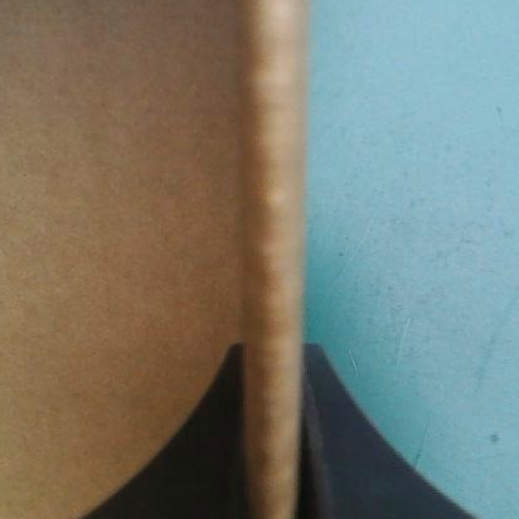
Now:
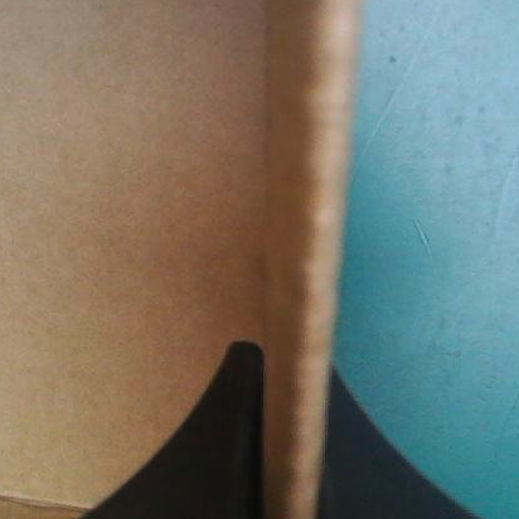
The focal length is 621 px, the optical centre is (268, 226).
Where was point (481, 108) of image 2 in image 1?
[390, 287]
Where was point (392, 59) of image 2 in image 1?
[340, 254]
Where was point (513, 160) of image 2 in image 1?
[408, 320]
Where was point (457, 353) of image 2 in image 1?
hidden
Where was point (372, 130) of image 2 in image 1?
[326, 293]
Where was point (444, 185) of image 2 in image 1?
[367, 330]
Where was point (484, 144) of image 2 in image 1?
[391, 308]
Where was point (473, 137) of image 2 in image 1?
[385, 304]
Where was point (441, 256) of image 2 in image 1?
[363, 375]
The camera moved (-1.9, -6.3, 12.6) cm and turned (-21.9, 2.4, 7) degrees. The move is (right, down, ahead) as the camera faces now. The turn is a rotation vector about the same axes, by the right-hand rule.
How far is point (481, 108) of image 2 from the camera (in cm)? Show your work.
Same point in image 1: (390, 287)
Lens distortion: small
Without the rotation = (390, 287) rotated by (21.9, -2.4, -7) degrees = (359, 31)
Shift in x = 359 - 481 = -122 px
Pixels from centre = 359 - 268 = 91 px
Depth = (focal length * move right - pixels from centre * move ahead) / shift = (621 * (-1.9) - 91 * 12.6) / (-122) = (-1179.9 - 1146.6) / (-122) = -2326.5 / (-122) = 19.1 cm
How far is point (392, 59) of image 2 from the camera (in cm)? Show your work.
Same point in image 1: (340, 254)
Lens distortion: small
Without the rotation = (340, 254) rotated by (21.9, -2.4, -7) degrees = (305, 1)
Shift in x = 305 - 392 = -87 px
Pixels from centre = 305 - 268 = 37 px
Depth = (focal length * move right - pixels from centre * move ahead) / shift = (621 * (-1.9) - 37 * 12.6) / (-87) = (-1179.9 - 466.2) / (-87) = -1646.1 / (-87) = 18.9 cm
